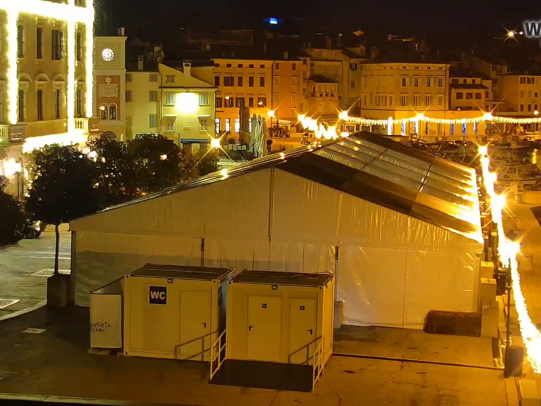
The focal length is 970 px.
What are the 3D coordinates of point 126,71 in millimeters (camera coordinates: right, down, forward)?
(-10658, -9739, 71931)

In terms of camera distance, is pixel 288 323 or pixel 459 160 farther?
pixel 459 160

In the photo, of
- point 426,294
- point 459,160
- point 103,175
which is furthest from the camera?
point 459,160

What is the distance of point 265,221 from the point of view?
19.4 metres

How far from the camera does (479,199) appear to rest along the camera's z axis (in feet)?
119

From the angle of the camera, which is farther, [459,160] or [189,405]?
[459,160]

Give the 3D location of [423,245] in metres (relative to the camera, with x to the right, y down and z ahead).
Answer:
(2.95, 0.82, 18.72)

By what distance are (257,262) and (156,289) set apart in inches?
155

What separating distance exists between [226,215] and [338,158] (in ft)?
26.7

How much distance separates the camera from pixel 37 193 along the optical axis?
24477 millimetres

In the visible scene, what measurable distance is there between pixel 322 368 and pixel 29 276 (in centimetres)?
1203

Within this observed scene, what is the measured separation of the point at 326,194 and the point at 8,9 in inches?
871

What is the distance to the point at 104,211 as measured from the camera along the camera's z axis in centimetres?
1996

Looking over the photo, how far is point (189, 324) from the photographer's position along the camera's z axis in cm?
1612

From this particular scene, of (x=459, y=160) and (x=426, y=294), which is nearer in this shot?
(x=426, y=294)

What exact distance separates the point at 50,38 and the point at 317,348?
2917cm

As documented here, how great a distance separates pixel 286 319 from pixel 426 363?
275 centimetres

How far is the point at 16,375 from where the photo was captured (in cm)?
1535

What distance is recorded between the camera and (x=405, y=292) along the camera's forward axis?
1891 cm

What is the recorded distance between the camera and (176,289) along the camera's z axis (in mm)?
15896

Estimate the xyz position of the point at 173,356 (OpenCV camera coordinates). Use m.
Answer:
(-1.63, 2.58, 16.27)

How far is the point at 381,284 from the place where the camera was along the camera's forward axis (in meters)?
19.0

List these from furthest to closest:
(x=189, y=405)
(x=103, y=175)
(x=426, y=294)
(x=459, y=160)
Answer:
(x=459, y=160), (x=103, y=175), (x=426, y=294), (x=189, y=405)
